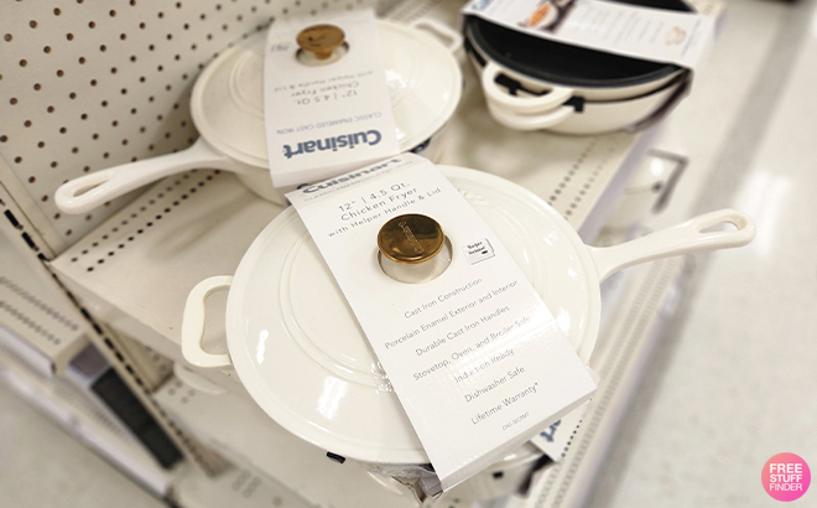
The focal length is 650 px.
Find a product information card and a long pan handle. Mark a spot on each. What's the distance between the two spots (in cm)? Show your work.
Product information card: at (446, 320), depth ≈ 55.9 cm
Long pan handle: at (134, 177), depth ≈ 66.6 cm
Offset in the image plane ≈ 34.0 cm
Depth offset = 66.6 − 55.9 = 10.7 cm
Distance = √(offset in the image plane² + depth offset²) = √(34.0² + 10.7²) = 35.6 cm
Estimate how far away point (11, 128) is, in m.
0.656
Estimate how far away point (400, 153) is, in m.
0.680
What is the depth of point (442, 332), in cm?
55.4
